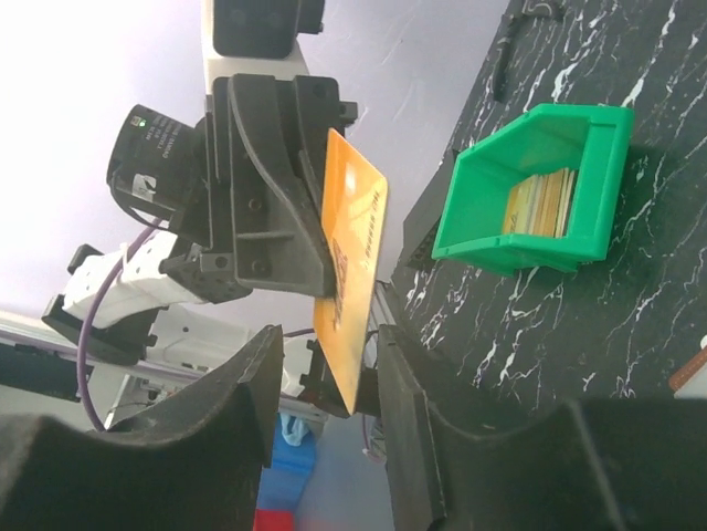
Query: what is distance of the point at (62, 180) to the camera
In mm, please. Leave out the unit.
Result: 802
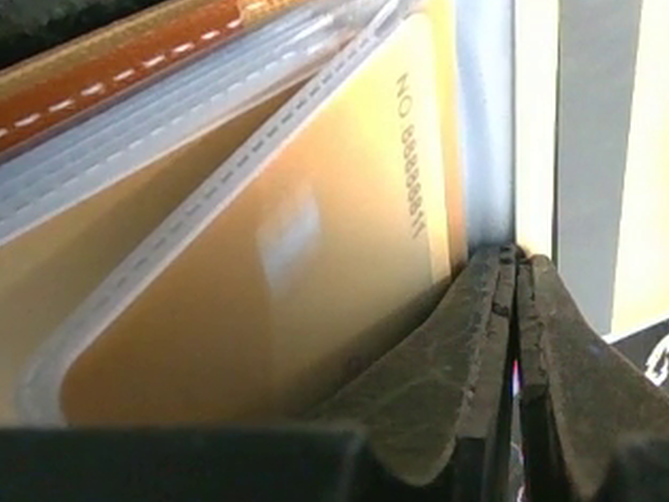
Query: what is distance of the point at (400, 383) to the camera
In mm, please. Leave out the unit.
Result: 92
